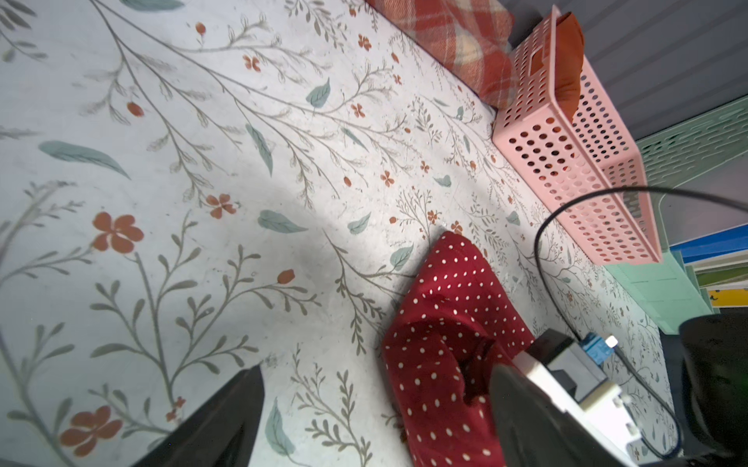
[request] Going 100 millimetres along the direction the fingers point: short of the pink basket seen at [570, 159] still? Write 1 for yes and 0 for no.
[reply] 1
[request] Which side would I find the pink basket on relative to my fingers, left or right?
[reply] right
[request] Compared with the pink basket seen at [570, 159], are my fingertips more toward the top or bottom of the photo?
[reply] bottom
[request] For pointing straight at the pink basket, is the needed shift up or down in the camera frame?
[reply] up
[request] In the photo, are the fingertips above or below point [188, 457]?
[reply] above
